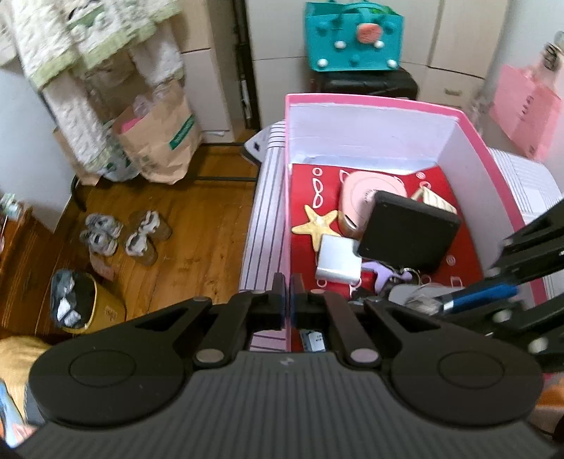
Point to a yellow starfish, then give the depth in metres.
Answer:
[317, 222], 0.267 metres

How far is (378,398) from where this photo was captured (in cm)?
4.5

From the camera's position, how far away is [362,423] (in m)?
0.039

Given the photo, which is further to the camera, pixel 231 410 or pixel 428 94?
pixel 428 94

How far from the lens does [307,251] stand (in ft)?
0.851

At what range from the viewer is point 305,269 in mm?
251

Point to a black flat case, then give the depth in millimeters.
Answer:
(409, 229), 210 millimeters

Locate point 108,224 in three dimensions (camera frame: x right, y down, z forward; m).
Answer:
(-0.812, 0.024, 1.012)

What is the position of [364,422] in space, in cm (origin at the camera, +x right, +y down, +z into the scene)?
(1.6, 4.0, 3.9)

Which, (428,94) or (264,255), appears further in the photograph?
(428,94)

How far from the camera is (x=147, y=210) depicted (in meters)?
1.039

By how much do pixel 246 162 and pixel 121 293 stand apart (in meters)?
0.823

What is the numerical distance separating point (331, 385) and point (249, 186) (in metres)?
1.125

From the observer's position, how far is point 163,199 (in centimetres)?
114.9

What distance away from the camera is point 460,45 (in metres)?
0.717

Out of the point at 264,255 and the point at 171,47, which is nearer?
the point at 264,255

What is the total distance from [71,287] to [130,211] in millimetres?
608

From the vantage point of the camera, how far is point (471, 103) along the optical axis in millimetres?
935

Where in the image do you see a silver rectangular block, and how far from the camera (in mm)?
(338, 263), 234 mm

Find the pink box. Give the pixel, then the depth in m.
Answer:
(466, 124), 0.231 m

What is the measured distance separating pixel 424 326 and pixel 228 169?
1.212 m

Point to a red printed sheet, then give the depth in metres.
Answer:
(462, 254), 0.230 metres
